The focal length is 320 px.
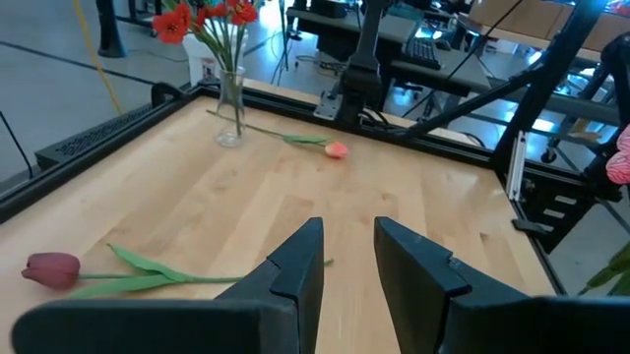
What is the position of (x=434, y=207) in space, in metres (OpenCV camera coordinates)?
(0.212, 0.050, 0.578)

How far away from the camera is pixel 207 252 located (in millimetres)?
407

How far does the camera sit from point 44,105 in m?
2.32

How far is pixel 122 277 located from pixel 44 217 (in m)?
0.15

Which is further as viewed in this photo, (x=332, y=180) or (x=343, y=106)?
(x=343, y=106)

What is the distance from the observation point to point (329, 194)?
1.814 ft

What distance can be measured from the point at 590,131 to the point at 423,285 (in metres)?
3.24

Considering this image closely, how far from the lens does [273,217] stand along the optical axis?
18.96 inches

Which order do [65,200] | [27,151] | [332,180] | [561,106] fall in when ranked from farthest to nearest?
[561,106]
[27,151]
[332,180]
[65,200]

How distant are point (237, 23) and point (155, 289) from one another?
14.40 inches

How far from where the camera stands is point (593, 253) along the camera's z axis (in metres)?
2.05

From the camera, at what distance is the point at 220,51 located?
505 mm

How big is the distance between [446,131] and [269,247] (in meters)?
0.65

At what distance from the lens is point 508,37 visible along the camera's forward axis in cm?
204.3

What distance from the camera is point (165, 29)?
423mm

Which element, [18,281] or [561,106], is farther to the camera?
[561,106]

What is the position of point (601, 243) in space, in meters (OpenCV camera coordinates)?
(1.949, 0.433, 2.162)
